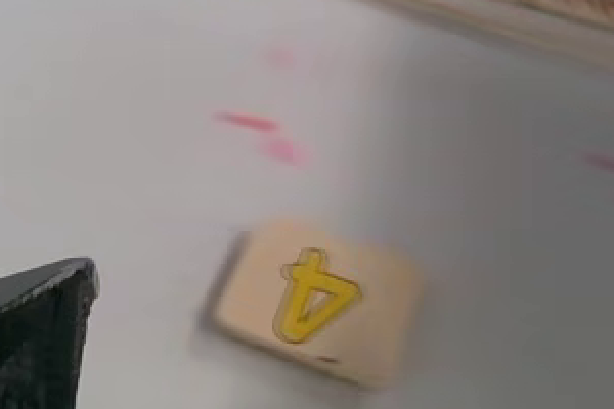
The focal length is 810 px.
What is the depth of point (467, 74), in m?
0.20
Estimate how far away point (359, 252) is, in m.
0.17
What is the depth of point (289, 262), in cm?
16.5
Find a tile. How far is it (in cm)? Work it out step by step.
Position in the image: (316, 303)
Edges: (232, 270), (407, 328)
Size in the image = sqrt((407 - 232)**2 + (328 - 270)**2) = 184 px
True size ~ 3.7 cm
Depth = focal length * true size / size in the image = 810 * 3.7 / 184 = 16.3 cm
